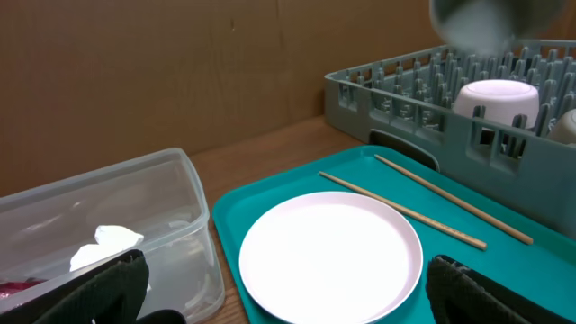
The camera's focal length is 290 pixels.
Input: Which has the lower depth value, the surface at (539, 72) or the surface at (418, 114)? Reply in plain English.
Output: Should be the surface at (418, 114).
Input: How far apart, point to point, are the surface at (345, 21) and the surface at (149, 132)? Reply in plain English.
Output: Looks like 471 millimeters.
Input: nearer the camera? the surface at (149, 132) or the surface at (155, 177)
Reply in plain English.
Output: It's the surface at (155, 177).
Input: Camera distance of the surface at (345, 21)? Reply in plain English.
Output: The camera is 638 millimeters from the surface at (345, 21).
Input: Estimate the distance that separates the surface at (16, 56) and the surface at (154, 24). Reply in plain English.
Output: I get 203 millimeters.
